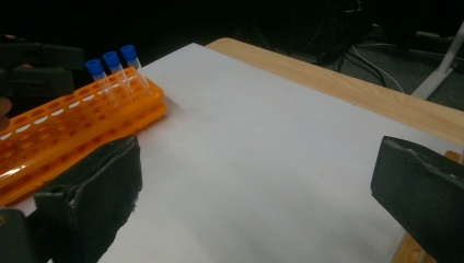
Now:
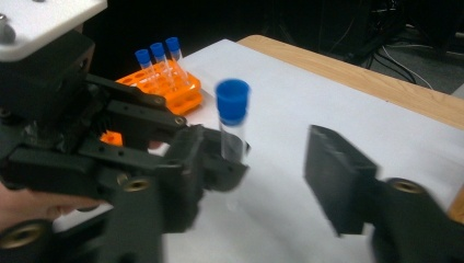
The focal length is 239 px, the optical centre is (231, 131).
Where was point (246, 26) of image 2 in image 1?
[219, 28]
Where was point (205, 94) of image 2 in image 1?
[170, 103]
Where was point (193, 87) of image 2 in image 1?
[156, 96]
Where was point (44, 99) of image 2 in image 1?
moved
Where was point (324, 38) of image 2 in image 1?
[296, 39]
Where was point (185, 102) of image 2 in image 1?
[148, 113]
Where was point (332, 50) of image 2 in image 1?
[304, 50]
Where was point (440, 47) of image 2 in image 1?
[403, 46]
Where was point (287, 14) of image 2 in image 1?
[259, 15]
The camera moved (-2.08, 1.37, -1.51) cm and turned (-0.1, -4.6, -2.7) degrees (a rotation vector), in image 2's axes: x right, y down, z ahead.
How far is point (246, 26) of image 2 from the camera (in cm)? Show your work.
Same point in image 1: (219, 28)
Lens distortion: small
With the camera's turn undone = (219, 28) rotated by (0.1, 4.6, 2.7) degrees = (243, 28)
Disparity in x = 243 - 246 = -3 px, too small to triangulate
Depth ~ 153.5 cm
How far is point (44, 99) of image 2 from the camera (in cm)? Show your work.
Same point in image 1: it moved, so can't triangulate
Depth ~ 11.2 cm
